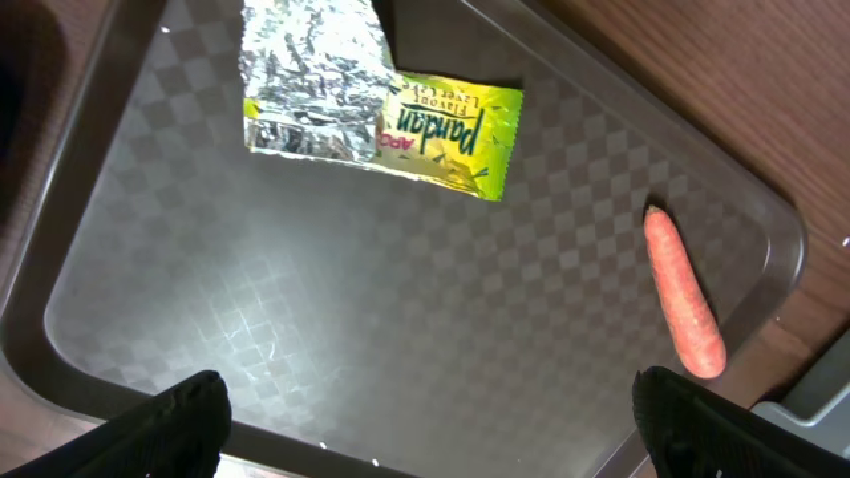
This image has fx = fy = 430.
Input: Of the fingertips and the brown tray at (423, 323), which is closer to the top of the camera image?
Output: The brown tray at (423, 323) is closer to the top edge than the fingertips.
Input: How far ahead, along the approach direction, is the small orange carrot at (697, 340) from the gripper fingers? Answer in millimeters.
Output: The small orange carrot at (697, 340): 153 mm.
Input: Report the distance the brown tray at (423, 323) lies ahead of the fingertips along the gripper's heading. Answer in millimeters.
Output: 145 mm.
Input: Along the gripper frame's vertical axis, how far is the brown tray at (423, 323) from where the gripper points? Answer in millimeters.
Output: For the arm to point straight at the brown tray at (423, 323), its up/down shift in the gripper's own frame is 90 mm down.
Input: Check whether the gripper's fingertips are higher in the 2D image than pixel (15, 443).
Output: Yes.
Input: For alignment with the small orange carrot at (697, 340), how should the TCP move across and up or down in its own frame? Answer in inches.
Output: It's 7.0 in right and 4.3 in down in the gripper's frame.
